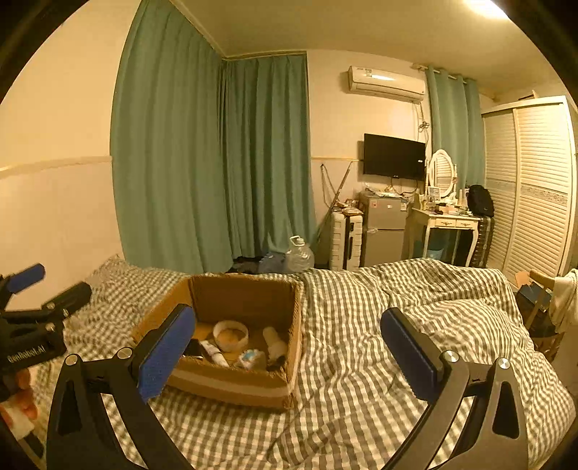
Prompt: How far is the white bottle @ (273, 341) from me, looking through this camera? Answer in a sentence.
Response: From the viewpoint of this photo, the white bottle @ (273, 341) is 445mm away.

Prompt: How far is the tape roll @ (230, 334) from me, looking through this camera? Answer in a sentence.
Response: From the viewpoint of this photo, the tape roll @ (230, 334) is 501mm away.

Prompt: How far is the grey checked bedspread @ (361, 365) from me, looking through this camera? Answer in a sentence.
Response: From the viewpoint of this photo, the grey checked bedspread @ (361, 365) is 387mm away.

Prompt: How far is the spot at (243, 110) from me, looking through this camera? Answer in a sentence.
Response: From the viewpoint of this photo, the spot at (243, 110) is 2139mm away.

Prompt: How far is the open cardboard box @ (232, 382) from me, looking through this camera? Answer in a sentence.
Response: From the viewpoint of this photo, the open cardboard box @ (232, 382) is 268mm away.

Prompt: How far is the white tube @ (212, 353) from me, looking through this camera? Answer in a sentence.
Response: From the viewpoint of this photo, the white tube @ (212, 353) is 424mm away.

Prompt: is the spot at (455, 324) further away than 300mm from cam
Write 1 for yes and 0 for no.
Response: 1

